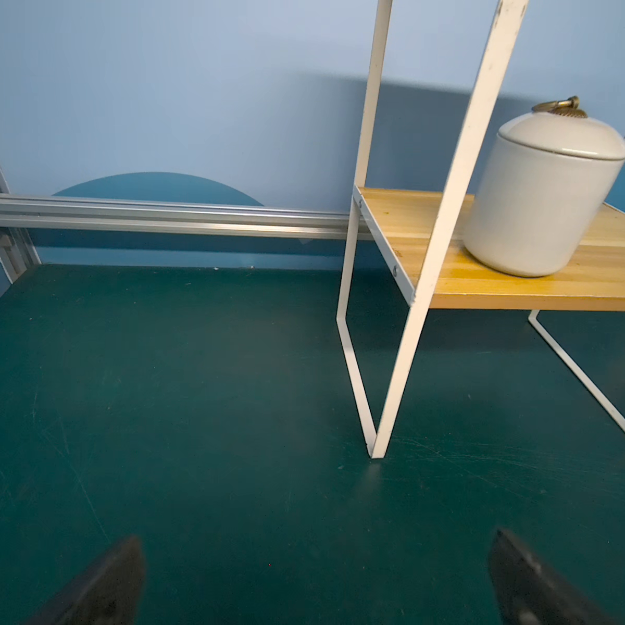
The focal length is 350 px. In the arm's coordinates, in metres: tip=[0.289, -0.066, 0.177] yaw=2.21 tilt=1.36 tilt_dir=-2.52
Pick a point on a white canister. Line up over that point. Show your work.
White canister: at (559, 154)
Going straight down, the gripper lands: below the image
Error right in the image ~ 0.130 m
Error up in the image ~ 0.170 m
Image right, in the arm's axes = (cos(yaw), sin(yaw)) = (cos(2.21), sin(2.21)) = (-0.597, 0.803)
Image up, in the arm's axes = (-sin(yaw), cos(yaw)) = (-0.803, -0.597)
Move = error right * image right + error up * image up = 0.130 * (-0.597, 0.803) + 0.170 * (-0.803, -0.597) = (-0.214, 0.003) m
New position = tip + move = (0.289, -0.066) + (-0.214, 0.003) = (0.075, -0.063) m
Distance to move = sqrt((-0.214)**2 + 0.003**2) = 0.214 m
Lined up to begin with (within 0.02 m)? 0.214 >= 0.02, so no
